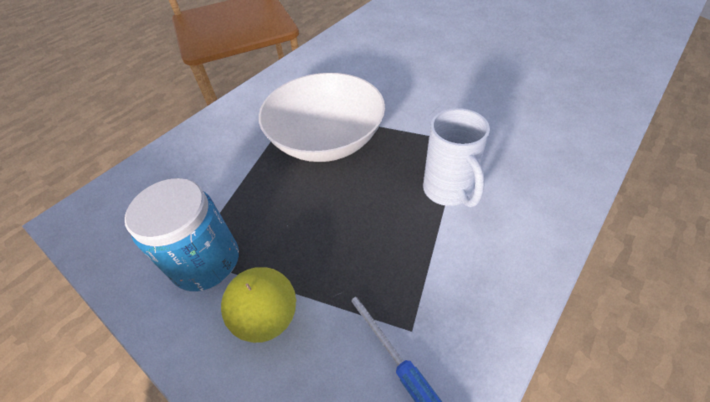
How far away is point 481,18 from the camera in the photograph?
797 millimetres

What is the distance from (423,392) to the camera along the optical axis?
1.098 feet

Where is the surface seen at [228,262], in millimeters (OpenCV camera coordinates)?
(-146, 71, 427)

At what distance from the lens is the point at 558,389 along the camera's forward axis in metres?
1.00

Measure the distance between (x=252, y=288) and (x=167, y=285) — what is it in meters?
0.15

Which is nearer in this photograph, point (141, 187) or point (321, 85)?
point (141, 187)

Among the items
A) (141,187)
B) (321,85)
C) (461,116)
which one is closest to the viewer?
(461,116)

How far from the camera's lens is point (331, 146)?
56.6 centimetres

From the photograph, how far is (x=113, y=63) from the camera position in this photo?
2225 mm

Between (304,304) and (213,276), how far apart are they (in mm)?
106

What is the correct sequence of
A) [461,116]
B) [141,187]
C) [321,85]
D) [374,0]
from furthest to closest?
[374,0] > [321,85] > [141,187] > [461,116]

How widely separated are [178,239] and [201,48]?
122.0cm

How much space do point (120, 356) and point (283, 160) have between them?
98.5cm

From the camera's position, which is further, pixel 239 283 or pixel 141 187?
pixel 141 187

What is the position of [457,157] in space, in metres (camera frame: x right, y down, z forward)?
(0.116, -0.050, 0.419)

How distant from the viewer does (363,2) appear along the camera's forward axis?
253.2cm

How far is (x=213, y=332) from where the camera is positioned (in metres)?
0.40

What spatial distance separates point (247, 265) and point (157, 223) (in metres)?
0.12

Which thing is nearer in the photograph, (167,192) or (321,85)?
(167,192)

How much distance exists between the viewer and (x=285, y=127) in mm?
580

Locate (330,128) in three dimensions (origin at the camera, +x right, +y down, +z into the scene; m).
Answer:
(-0.040, -0.116, 0.593)

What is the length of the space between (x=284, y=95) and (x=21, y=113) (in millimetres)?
2164

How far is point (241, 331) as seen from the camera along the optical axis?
0.35 metres
